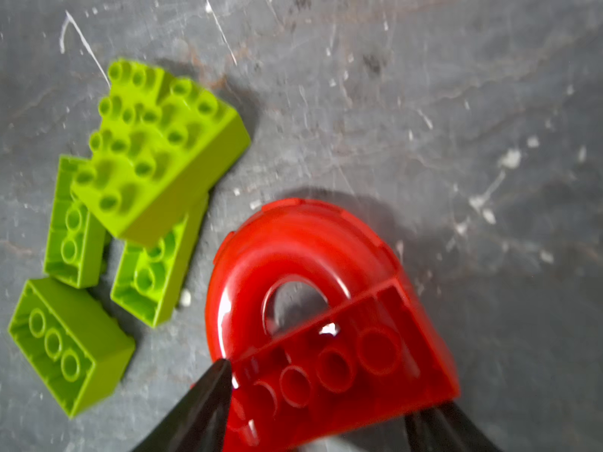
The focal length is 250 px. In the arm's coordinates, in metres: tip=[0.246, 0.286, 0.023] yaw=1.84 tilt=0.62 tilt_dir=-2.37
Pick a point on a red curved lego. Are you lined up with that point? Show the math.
Red curved lego: pixel (303, 242)
Going straight down, the gripper lands at: (324, 355)
Gap right in the picture ≈ 0.000 m
Gap up in the picture ≈ 0.046 m
Picture right, in the arm's axes = (cos(yaw), sin(yaw)) = (cos(1.84), sin(1.84)) = (-0.266, 0.964)
Picture up, in the arm's axes = (-sin(yaw), cos(yaw)) = (-0.964, -0.266)
Move = gap right · picture right + gap up · picture up = 0.000 · (-0.266, 0.964) + 0.046 · (-0.964, -0.266) = (-0.044, -0.012) m
Goal = tip + move = (0.246, 0.286) + (-0.044, -0.012) = (0.202, 0.274) m
Distance to move = √((-0.044)² + (-0.012)²) = 0.046 m
Lined up (within 0.02 m)? 0.046 ≥ 0.02, so no
